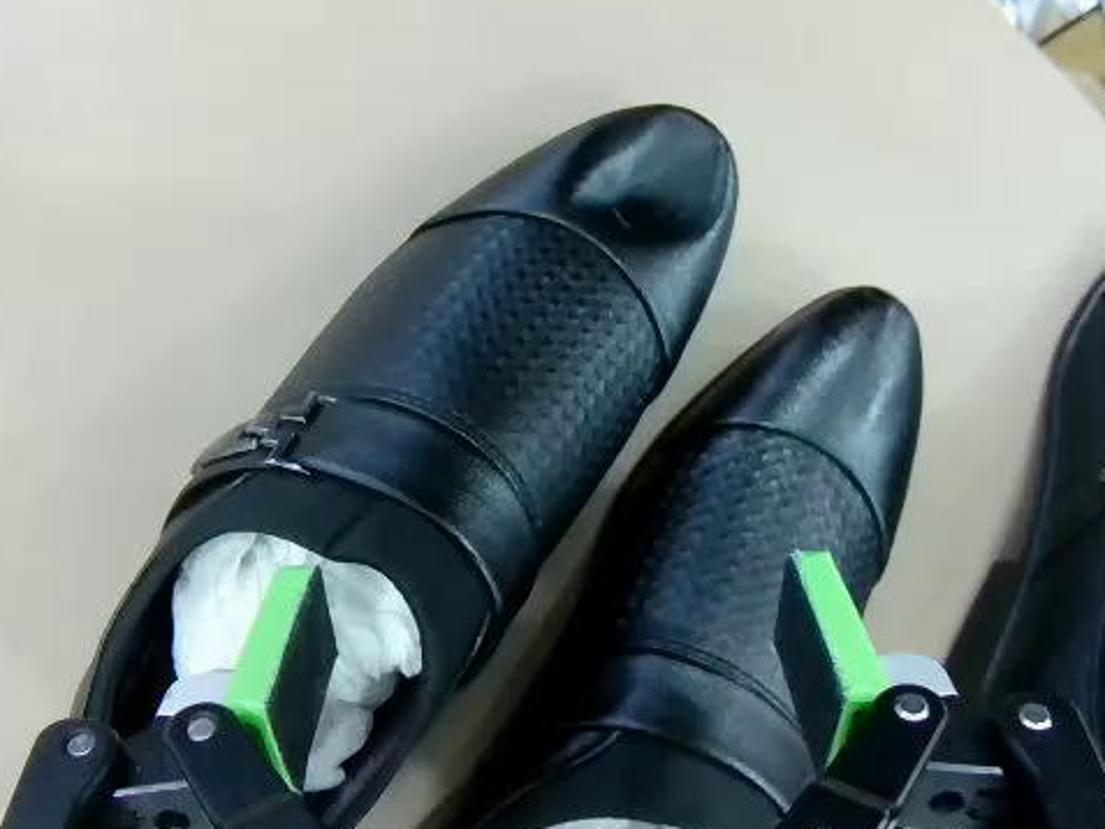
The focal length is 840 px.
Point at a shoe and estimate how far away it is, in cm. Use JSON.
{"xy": [432, 448], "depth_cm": 17.8}
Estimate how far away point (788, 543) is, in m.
0.212
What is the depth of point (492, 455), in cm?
18.4
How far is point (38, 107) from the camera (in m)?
0.249
